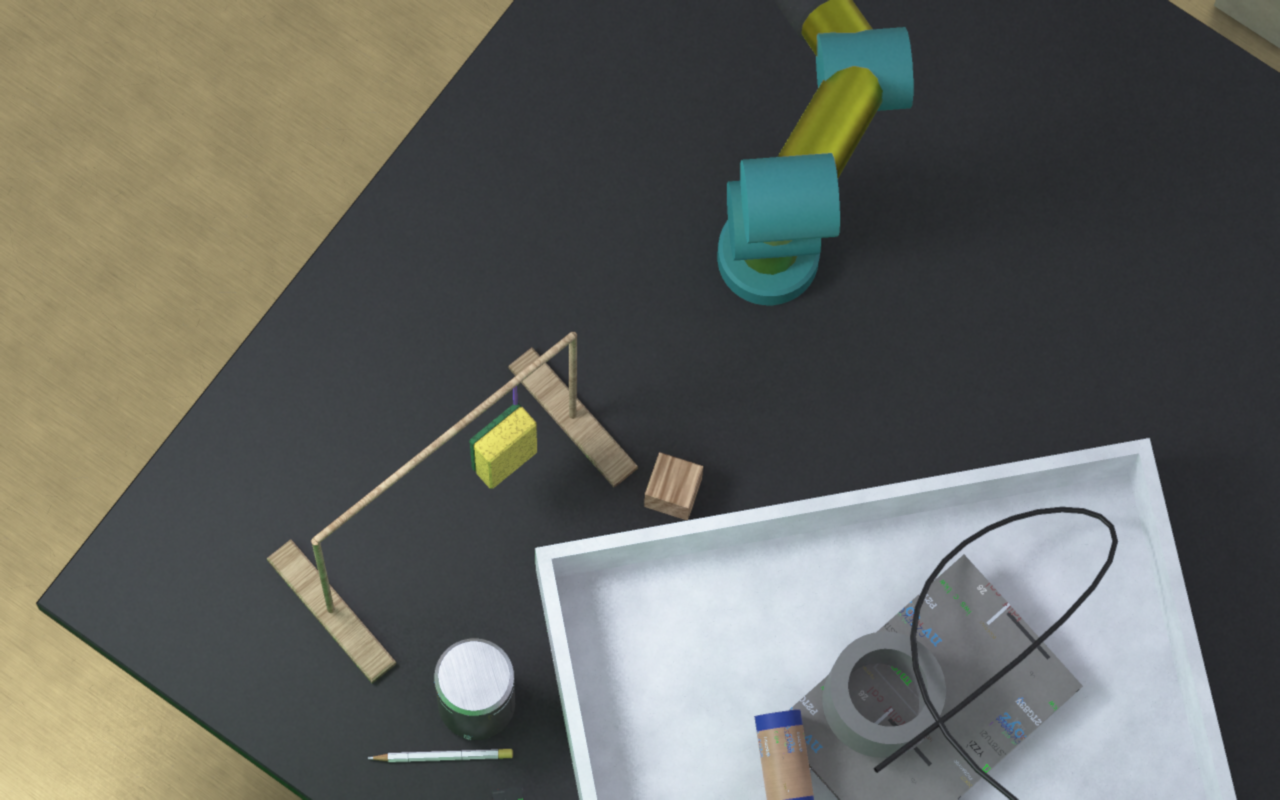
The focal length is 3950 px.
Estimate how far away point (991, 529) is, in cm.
378.8
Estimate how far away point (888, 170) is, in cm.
395.6
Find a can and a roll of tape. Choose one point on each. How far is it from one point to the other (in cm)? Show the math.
Can: at (475, 689), depth ≈ 367.2 cm
Roll of tape: at (853, 721), depth ≈ 368.1 cm
Offset in the image plane ≈ 35.3 cm
Depth offset = 368.1 - 367.2 = 0.9 cm
Total distance = sqrt(offset in the image plane^2 + depth offset^2) = sqrt(35.3^2 + 0.9^2) = 35.3 cm
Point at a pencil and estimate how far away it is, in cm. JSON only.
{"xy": [445, 755], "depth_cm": 375.7}
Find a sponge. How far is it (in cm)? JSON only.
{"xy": [503, 445], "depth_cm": 366.1}
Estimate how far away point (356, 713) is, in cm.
377.6
